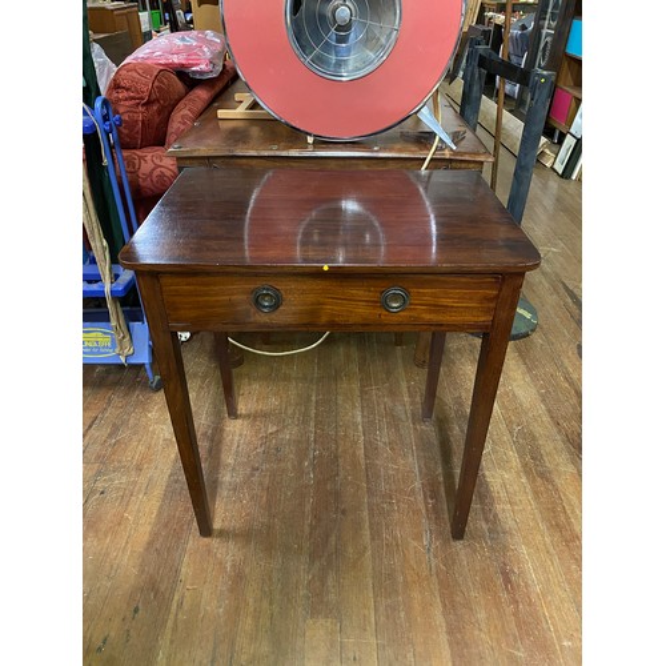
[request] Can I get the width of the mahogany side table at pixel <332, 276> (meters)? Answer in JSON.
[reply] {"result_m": 0.75}
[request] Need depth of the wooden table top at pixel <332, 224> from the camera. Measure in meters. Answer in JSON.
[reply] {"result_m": 1.40}
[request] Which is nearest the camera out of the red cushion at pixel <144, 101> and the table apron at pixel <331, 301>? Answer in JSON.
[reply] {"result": "table apron"}
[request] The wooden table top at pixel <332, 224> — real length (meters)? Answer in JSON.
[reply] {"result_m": 0.72}
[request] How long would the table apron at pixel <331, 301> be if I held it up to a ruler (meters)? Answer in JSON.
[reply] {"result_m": 0.61}
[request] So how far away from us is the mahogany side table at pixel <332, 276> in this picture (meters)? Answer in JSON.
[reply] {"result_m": 1.32}
